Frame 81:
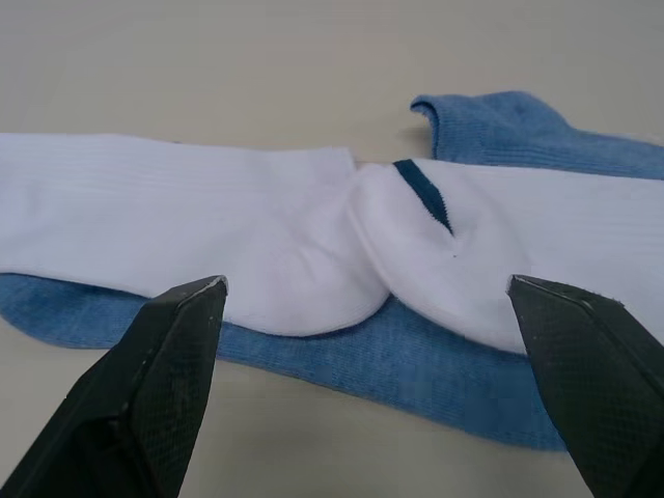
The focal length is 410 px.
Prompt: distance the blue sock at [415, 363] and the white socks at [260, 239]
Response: 0.067 m

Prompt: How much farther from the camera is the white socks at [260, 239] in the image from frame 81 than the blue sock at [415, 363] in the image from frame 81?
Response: 0.022 m

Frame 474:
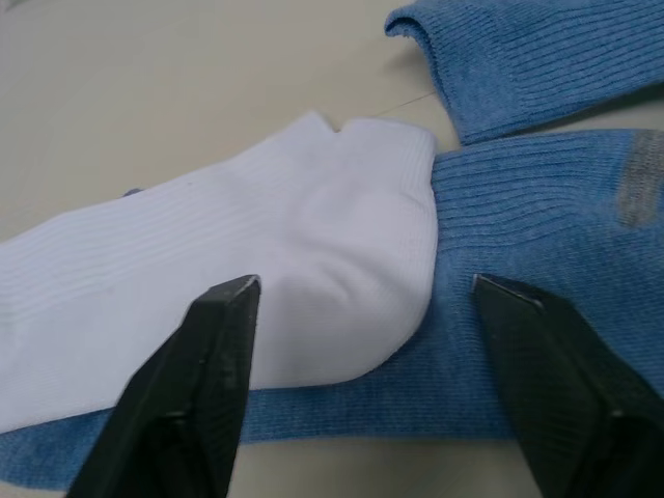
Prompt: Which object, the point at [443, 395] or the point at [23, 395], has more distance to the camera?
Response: The point at [23, 395]

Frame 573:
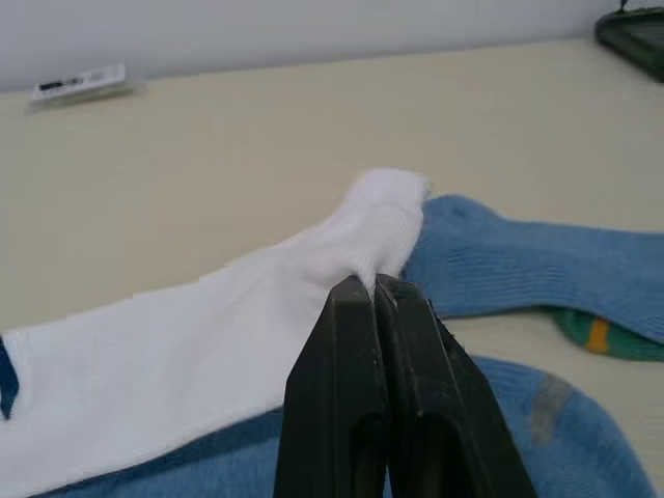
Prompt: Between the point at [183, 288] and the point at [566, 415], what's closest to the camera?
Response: The point at [566, 415]

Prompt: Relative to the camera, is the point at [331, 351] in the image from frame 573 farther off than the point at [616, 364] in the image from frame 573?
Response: No

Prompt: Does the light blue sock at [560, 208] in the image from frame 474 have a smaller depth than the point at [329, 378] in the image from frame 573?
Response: No

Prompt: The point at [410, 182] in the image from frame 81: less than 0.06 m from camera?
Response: No

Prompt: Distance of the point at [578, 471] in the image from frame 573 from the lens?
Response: 0.138 m

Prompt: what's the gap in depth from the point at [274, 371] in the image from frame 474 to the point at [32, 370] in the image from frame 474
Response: 0.038 m

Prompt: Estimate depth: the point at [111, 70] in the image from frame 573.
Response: 0.452 m

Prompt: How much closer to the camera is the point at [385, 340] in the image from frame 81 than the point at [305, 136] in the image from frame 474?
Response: 0.024 m

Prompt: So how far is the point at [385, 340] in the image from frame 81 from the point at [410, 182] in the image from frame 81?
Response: 0.056 m

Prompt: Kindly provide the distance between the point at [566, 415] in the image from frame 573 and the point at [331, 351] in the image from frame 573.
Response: 0.128 m

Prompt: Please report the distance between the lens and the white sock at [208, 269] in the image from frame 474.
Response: 0.115 m

